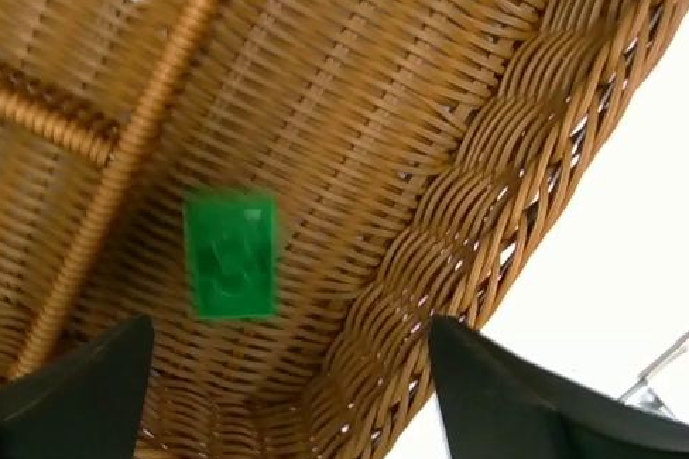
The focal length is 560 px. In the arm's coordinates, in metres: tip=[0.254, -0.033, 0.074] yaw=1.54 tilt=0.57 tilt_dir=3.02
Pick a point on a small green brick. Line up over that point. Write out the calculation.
Small green brick: at (230, 229)
Spot straight below the gripper: (278, 241)
Gap right in the image ≈ -0.017 m
Gap up in the image ≈ 0.014 m
Image right, in the arm's axes = (cos(yaw), sin(yaw)) = (cos(1.54), sin(1.54)) = (0.031, 1.000)
Image up, in the arm's axes = (-sin(yaw), cos(yaw)) = (-1.000, 0.031)
Move = gap right × image right + gap up × image up = -0.017 × (0.031, 1.000) + 0.014 × (-1.000, 0.031) = (-0.015, -0.017) m
Target = tip + move = (0.254, -0.033) + (-0.015, -0.017) = (0.239, -0.050) m
Distance to move = √((-0.015)² + (-0.017)²) = 0.023 m
Lined up before the move (within 0.02 m)? 0.023 ≥ 0.02, so no
